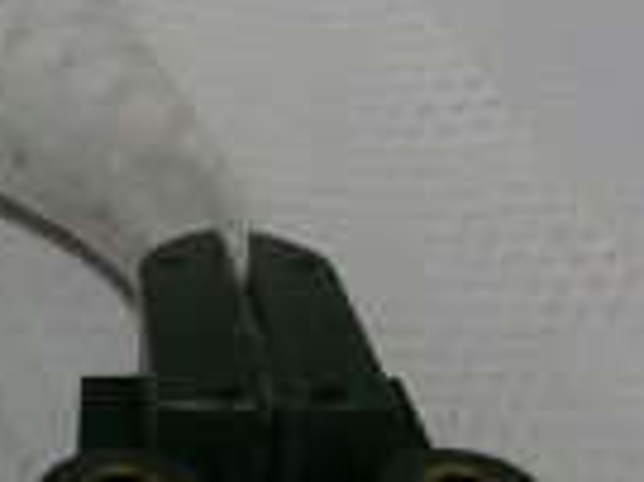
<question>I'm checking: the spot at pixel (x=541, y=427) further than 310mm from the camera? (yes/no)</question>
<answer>no</answer>
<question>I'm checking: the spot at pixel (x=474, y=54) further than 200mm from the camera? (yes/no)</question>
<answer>yes</answer>
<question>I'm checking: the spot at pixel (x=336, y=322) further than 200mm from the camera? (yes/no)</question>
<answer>no</answer>
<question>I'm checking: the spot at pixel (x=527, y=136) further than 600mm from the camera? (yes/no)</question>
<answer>no</answer>
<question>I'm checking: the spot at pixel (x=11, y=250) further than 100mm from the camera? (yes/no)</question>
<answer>yes</answer>
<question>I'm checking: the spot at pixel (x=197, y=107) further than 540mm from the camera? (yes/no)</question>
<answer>no</answer>
